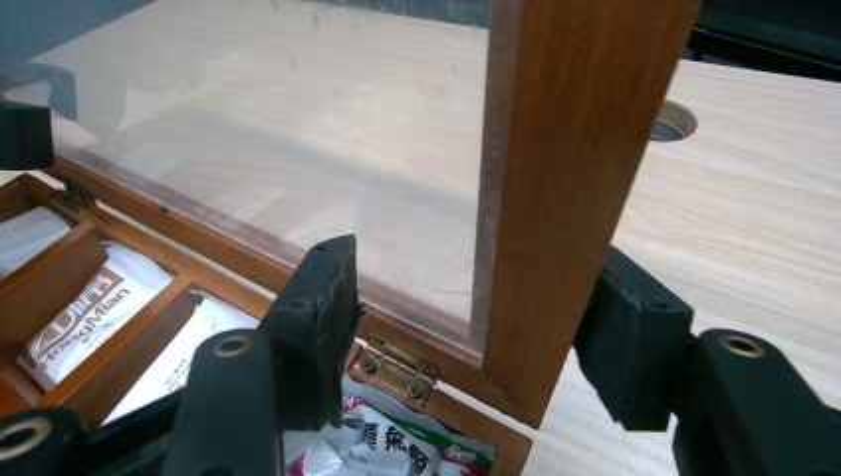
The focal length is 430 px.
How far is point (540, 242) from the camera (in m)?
0.064
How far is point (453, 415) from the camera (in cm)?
11.7
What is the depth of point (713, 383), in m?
0.060
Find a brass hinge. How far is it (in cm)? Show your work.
Location: (393, 369)
Endpoints: (359, 352), (430, 388)
Size in pixels = sqrt((430 - 359)**2 + (388 - 352)**2) = 80 px
True size ~ 2.4 cm
Distance = focal length * true size / size in pixels = 430 * 2.4 / 80 = 12.9 cm
